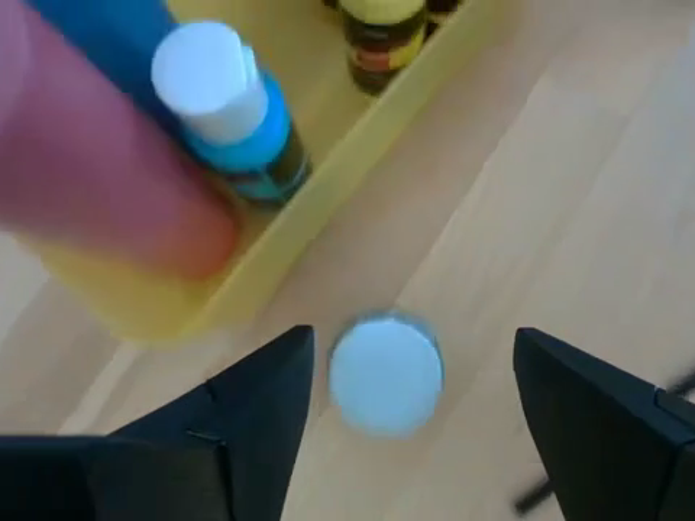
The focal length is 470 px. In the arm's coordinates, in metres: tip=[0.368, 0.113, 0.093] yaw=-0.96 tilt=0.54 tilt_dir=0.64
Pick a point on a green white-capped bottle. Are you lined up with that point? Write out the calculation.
Green white-capped bottle: at (387, 375)
Spot straight below the gripper: (412, 346)
Error right in the image ≈ -0.006 m
Error up in the image ≈ -0.007 m
Image right, in the arm's axes = (cos(yaw), sin(yaw)) = (cos(-0.96), sin(-0.96)) = (0.574, -0.819)
Image up, in the arm's axes = (-sin(yaw), cos(yaw)) = (0.819, 0.574)
Move = error right × image right + error up × image up = -0.006 × (0.574, -0.819) + (-0.007) × (0.819, 0.574) = (-0.009, 0.001) m
Goal = tip + move = (0.368, 0.113) + (-0.009, 0.001) = (0.359, 0.114) m
Length of the move = √((-0.009)² + 0.001²) = 0.009 m
Lined up (within 0.02 m)? 0.009 < 0.02, so yes
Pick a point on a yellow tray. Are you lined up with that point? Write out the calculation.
Yellow tray: at (335, 159)
Spot straight below the gripper: (412, 346)
Error right in the image ≈ -0.022 m
Error up in the image ≈ 0.062 m
Image right, in the arm's axes = (cos(yaw), sin(yaw)) = (cos(-0.96), sin(-0.96)) = (0.574, -0.819)
Image up, in the arm's axes = (-sin(yaw), cos(yaw)) = (0.819, 0.574)
Move = error right × image right + error up × image up = -0.022 × (0.574, -0.819) + 0.062 × (0.819, 0.574) = (0.038, 0.054) m
Goal = tip + move = (0.368, 0.113) + (0.038, 0.054) = (0.406, 0.167) m
Length of the move = √(0.038² + 0.054²) = 0.066 m
Lined up (within 0.02 m)? 0.066 ≥ 0.02, so no
